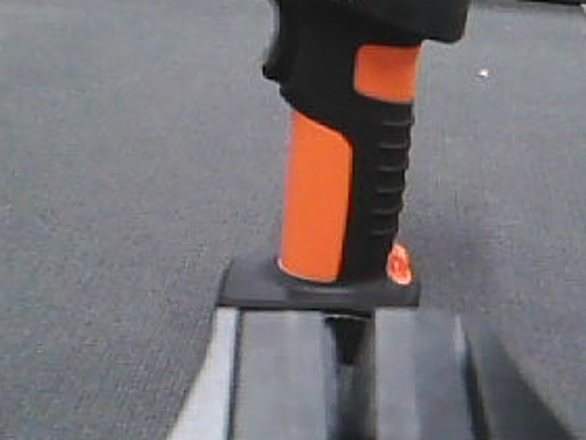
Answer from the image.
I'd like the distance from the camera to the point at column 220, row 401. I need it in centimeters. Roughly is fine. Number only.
10
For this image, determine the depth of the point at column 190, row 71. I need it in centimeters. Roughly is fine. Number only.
69
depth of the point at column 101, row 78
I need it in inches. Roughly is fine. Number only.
26
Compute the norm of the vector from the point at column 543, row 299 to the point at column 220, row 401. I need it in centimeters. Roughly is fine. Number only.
37
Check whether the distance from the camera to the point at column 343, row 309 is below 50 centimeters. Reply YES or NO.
YES
